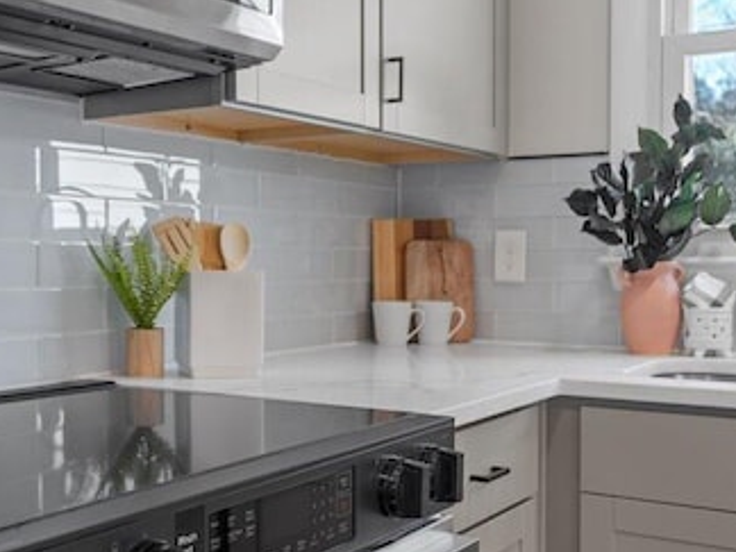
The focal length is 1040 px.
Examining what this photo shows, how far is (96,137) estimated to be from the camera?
176 centimetres

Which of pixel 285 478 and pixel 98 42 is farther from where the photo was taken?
pixel 98 42

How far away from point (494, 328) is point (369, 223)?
1.35 feet

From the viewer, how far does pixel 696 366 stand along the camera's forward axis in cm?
231

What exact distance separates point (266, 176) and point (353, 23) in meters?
0.44

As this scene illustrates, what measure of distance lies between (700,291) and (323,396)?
3.70 feet

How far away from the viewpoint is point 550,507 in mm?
1945

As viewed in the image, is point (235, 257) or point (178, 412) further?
point (235, 257)

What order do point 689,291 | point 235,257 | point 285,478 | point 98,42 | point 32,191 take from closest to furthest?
1. point 285,478
2. point 98,42
3. point 32,191
4. point 235,257
5. point 689,291

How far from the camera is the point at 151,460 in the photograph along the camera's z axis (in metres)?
1.07

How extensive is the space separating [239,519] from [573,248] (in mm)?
1719

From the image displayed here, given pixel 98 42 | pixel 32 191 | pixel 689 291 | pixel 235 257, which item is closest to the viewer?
pixel 98 42

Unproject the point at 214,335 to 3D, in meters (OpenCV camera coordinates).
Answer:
(-0.26, 0.10, 1.76)

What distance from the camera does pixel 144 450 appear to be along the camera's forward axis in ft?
3.69

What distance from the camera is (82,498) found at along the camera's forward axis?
2.91 ft

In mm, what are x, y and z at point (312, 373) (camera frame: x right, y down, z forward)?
(-102, 176, 1876)

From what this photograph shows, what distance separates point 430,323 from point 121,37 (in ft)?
4.37

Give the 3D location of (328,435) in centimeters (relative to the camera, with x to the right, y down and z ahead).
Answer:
(-5, 19, 123)

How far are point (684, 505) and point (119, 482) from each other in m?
1.18

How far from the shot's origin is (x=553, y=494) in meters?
1.94

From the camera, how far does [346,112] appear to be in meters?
1.89

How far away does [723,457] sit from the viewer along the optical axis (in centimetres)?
181
